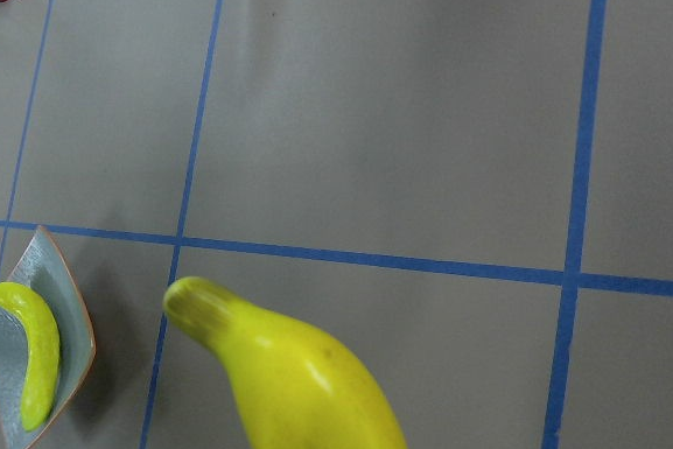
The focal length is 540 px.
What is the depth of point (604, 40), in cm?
37.1
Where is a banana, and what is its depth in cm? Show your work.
Position in the image: (323, 434)
Edge pixels: (248, 438), (372, 377)
Span in the image = sqrt((372 - 248)**2 + (438 - 377)**2) = 138 px
Physical span ~ 3.5 cm
Distance = focal length * physical span / span in the image = 540 * 3.5 / 138 = 13.7 cm
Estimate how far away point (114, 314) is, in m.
0.646
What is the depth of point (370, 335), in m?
0.444
